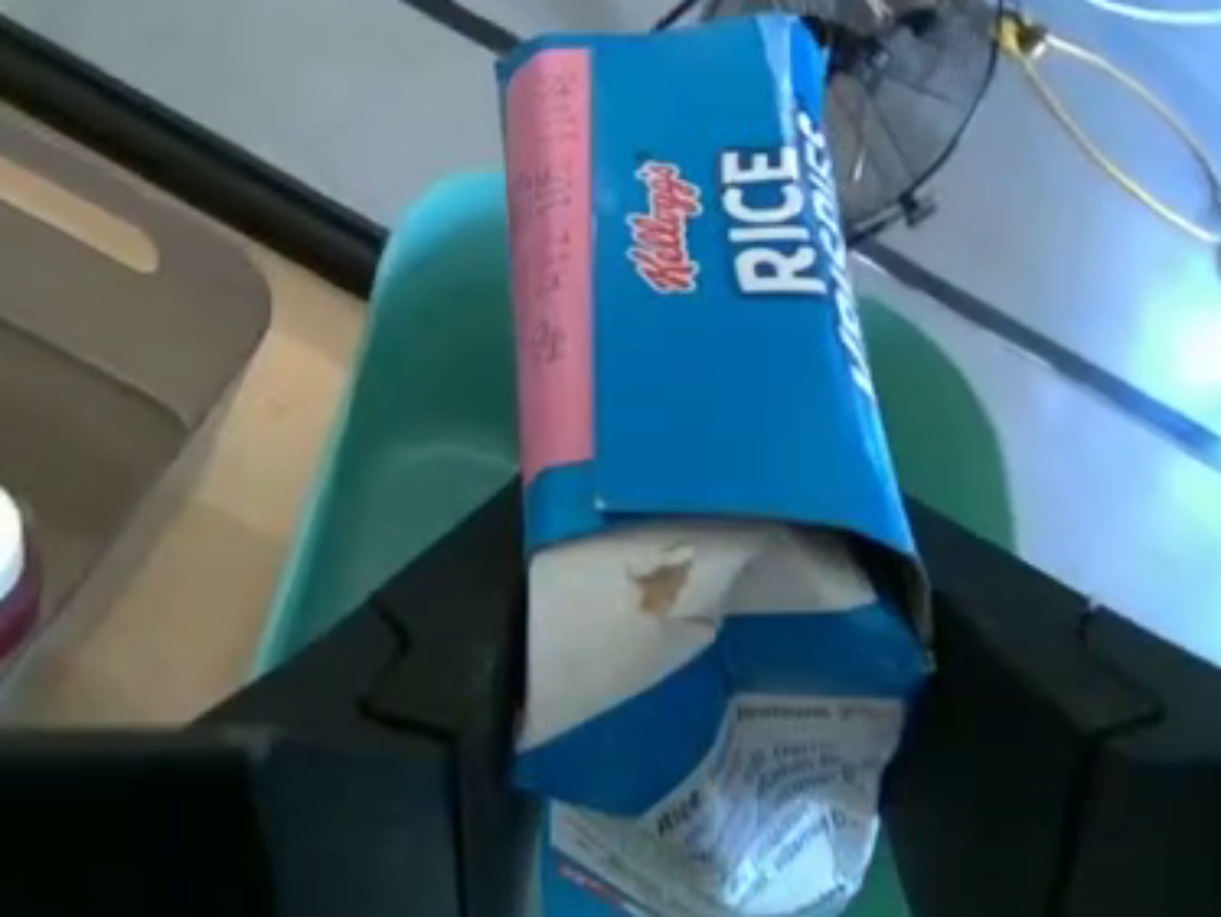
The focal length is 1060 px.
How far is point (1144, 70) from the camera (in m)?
2.841
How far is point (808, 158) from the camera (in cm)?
9.6
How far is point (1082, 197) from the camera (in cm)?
236.4
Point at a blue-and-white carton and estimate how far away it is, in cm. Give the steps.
Location: (729, 592)
Opposite edges: (523, 477), (888, 469)
Span in the image = √((888 - 523)² + (477 - 469)²) = 365 px
Physical span ≈ 2.7 cm
Distance = focal length × physical span / span in the image = 1060 × 2.7 / 365 = 7.8 cm
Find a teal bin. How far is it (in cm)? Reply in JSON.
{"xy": [426, 429], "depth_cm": 35.9}
